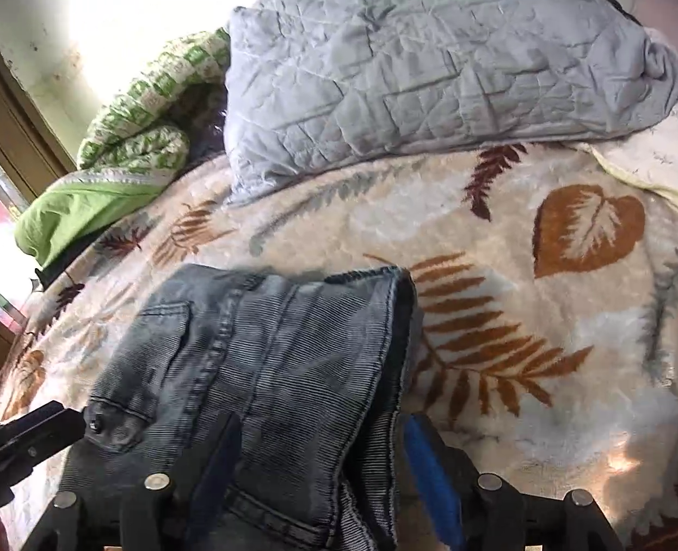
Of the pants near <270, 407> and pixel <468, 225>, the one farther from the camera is pixel <468, 225>.
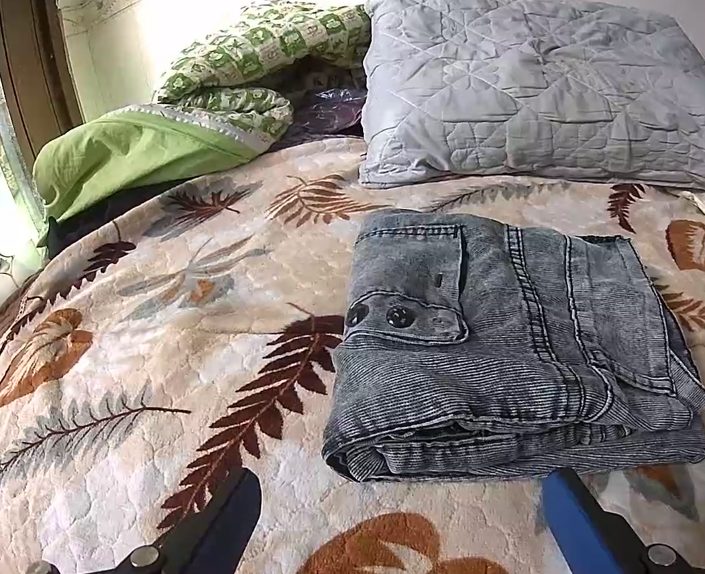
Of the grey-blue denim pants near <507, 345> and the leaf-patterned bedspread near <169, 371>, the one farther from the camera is the leaf-patterned bedspread.
